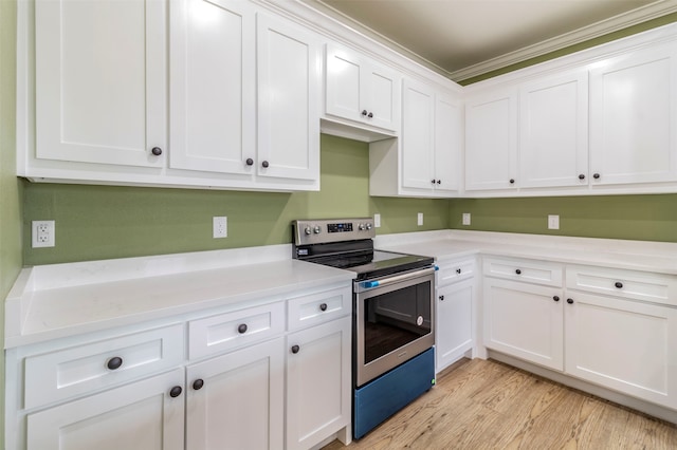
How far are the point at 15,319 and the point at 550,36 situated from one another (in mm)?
3672

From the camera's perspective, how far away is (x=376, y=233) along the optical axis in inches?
108

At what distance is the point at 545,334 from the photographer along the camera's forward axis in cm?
235

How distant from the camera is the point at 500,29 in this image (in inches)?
102

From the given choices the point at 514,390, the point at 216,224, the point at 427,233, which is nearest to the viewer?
the point at 216,224

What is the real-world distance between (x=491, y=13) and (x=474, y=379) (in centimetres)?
269

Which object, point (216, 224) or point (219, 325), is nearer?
point (219, 325)

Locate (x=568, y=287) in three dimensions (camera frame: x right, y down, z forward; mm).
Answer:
(1571, 430, 2227)

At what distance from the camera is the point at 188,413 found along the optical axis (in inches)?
47.0

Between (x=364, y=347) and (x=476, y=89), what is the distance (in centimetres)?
248

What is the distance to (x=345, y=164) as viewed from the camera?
2.50m

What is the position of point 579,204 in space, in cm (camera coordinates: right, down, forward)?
(195, -17, 265)

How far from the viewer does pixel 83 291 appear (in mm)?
1330

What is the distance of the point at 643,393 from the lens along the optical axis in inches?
76.8

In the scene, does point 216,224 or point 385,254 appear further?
point 385,254

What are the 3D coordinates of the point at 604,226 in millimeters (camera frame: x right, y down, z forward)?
(2062, 12, 2527)

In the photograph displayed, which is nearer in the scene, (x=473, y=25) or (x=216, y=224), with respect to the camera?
(x=216, y=224)

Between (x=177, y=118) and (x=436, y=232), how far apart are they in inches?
104

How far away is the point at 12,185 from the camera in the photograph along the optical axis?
1044 mm

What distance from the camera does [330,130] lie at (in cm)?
229

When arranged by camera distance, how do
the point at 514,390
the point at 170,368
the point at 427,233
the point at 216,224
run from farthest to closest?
1. the point at 427,233
2. the point at 514,390
3. the point at 216,224
4. the point at 170,368

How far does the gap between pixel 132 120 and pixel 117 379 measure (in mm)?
956

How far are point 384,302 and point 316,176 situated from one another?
0.83 metres
